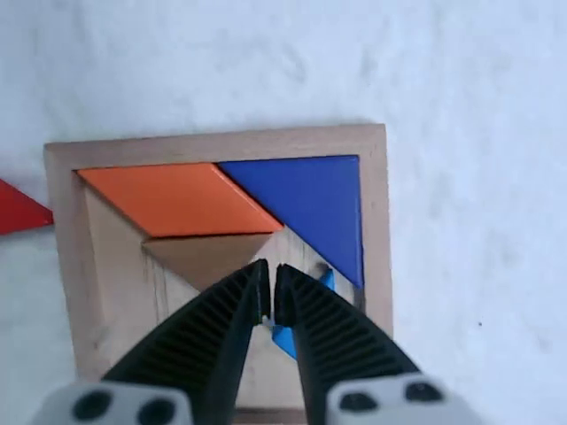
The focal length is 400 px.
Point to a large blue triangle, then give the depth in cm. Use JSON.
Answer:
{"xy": [310, 199], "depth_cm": 14.8}

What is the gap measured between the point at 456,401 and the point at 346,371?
2.1 cm

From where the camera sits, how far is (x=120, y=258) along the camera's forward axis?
166 mm

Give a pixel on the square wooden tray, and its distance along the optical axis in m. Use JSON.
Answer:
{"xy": [213, 142], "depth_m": 0.144}

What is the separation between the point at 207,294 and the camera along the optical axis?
10.9cm

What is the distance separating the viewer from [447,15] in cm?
14.2

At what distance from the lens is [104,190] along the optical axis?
15.3 centimetres

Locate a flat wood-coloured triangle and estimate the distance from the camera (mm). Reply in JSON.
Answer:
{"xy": [208, 257], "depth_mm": 158}

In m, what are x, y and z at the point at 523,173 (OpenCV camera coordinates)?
(0.090, -0.012, 0.149)

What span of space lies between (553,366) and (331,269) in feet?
0.323

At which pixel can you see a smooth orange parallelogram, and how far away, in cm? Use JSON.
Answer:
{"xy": [176, 199], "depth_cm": 15.2}

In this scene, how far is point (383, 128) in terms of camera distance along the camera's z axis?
140 mm

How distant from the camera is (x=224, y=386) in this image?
0.090m

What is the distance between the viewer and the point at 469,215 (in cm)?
15.3

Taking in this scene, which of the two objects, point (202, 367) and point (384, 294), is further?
point (384, 294)

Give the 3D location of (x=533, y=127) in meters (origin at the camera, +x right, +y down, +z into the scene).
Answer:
(0.092, -0.028, 0.146)

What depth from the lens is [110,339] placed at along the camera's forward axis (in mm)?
172

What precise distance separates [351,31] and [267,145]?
0.167 ft

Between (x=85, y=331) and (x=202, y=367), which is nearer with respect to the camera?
(x=202, y=367)

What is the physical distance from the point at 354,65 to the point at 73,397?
0.131m
